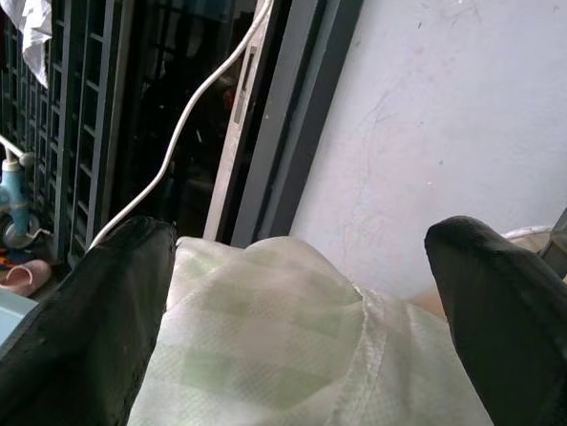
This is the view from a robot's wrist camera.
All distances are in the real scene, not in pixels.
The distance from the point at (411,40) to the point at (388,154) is 0.16 m.
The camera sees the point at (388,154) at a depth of 0.56 m.
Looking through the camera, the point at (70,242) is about 1.36 m away.
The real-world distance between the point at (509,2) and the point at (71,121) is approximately 1.19 m.
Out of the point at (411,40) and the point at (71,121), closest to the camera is the point at (411,40).
